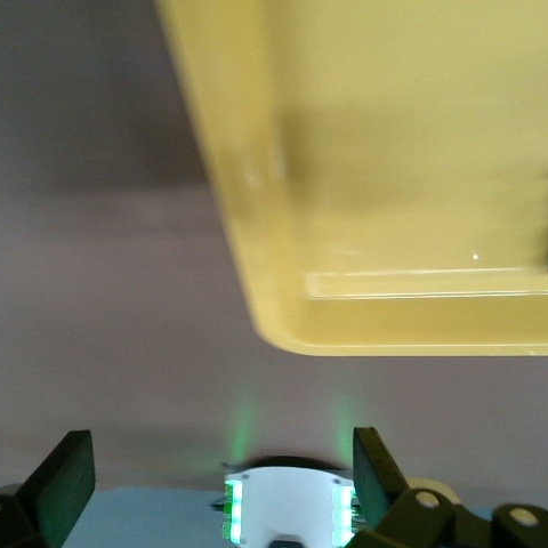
Measured from the fingertips in the gripper frame, the yellow tray at (395,145) lies 0.073 meters to the right, 0.112 meters up and 0.038 meters forward.
